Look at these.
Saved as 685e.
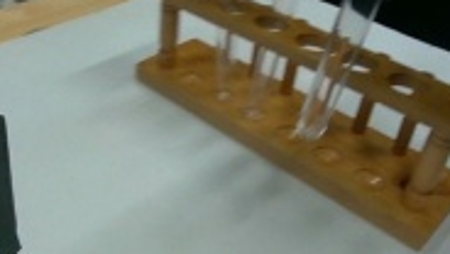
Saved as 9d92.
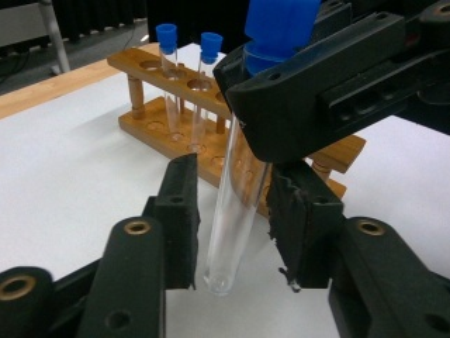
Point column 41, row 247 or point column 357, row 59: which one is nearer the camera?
point column 357, row 59
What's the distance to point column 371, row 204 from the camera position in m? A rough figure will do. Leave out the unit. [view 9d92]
0.29
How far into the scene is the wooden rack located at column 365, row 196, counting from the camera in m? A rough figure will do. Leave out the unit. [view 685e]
0.32
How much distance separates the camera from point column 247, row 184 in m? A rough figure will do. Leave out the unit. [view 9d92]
0.10
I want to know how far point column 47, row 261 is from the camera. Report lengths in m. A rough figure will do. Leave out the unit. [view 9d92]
0.22
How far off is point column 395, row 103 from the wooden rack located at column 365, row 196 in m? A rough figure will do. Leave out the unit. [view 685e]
0.07
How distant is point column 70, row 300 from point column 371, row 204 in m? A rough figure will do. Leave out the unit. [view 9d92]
0.28
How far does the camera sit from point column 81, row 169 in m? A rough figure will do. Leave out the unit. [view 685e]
0.33
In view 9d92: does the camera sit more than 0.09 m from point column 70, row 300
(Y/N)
N
